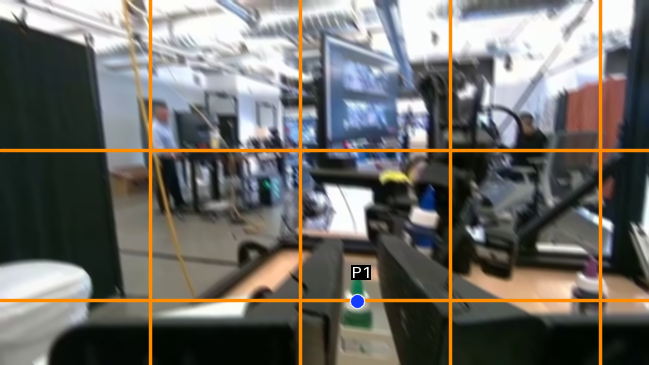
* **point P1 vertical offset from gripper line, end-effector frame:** Down by 17.2 cm.
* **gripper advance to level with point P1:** 18.2 cm.
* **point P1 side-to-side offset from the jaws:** Right by 2.0 cm.
